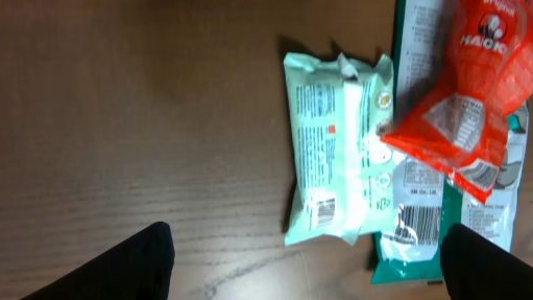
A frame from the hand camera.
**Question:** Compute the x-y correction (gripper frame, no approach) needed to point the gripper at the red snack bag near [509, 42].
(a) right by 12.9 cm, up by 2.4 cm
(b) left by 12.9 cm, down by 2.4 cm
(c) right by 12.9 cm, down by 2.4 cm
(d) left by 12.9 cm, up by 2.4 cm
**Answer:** a

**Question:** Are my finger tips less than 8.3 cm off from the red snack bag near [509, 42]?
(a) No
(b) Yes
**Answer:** a

